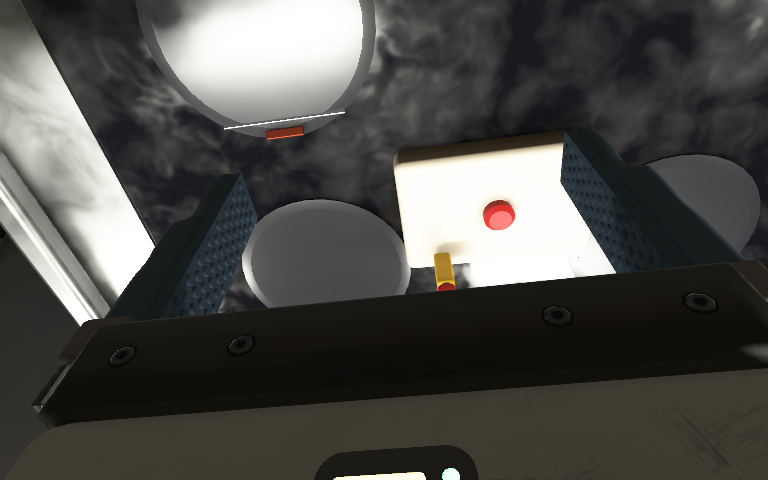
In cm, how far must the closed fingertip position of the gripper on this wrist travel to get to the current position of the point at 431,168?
24.0

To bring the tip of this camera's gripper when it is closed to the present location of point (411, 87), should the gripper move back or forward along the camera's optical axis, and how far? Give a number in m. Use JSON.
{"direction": "forward", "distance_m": 0.222}

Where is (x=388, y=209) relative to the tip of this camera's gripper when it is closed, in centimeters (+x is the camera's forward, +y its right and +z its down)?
(29.4, -0.2, -0.8)

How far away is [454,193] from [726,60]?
0.241 metres

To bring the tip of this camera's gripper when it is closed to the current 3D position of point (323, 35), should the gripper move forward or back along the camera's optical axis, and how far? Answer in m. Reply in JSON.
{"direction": "forward", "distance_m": 0.195}

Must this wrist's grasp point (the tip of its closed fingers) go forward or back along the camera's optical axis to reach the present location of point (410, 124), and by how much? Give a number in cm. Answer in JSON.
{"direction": "forward", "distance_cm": 24.1}

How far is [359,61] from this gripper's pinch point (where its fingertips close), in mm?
241

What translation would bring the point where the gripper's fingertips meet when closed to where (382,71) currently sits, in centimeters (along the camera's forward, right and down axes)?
(21.5, -0.7, -11.7)

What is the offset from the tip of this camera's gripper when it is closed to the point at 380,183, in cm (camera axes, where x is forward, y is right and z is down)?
(27.7, -0.9, -3.2)

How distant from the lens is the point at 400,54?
369mm

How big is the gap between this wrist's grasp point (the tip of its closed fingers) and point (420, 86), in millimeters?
247

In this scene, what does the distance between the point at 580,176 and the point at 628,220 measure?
0.034 m

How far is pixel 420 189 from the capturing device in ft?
1.338

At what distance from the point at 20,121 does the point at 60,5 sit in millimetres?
133

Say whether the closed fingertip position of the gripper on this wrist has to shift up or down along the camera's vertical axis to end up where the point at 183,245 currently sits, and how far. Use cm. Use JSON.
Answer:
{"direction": "down", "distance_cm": 2.4}

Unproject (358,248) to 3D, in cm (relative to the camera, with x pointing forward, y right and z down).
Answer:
(48.0, -2.7, 0.9)

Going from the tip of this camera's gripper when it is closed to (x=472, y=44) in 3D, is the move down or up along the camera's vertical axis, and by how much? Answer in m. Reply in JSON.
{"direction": "up", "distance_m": 0.134}

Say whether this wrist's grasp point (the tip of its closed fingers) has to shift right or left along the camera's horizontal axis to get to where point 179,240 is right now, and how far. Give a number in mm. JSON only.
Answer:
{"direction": "left", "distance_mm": 63}

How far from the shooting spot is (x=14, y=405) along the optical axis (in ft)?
3.786

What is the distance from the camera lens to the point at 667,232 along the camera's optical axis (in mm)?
101
